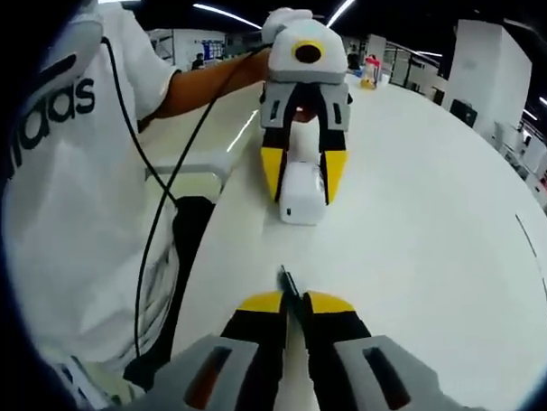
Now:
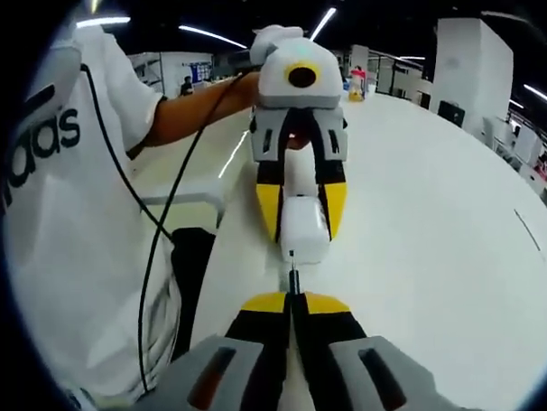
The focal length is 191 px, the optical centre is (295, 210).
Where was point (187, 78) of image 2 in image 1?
[199, 55]
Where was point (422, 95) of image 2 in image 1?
[437, 91]
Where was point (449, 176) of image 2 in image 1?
[453, 168]
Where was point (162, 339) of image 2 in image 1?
[158, 302]
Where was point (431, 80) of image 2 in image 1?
[446, 78]
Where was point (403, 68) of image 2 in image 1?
[419, 62]
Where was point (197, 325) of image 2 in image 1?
[191, 278]
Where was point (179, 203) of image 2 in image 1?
[185, 173]
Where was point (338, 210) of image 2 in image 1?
[337, 176]
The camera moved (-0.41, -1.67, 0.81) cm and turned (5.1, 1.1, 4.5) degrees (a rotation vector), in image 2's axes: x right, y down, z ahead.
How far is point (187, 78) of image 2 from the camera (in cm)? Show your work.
Match in image 1: (199, 55)
Lens distortion: too large to triangulate
Estimated depth ≈ 441.0 cm
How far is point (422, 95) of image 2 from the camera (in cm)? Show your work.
Match in image 1: (437, 91)
Lens distortion: too large to triangulate
Estimated depth ≈ 259.9 cm
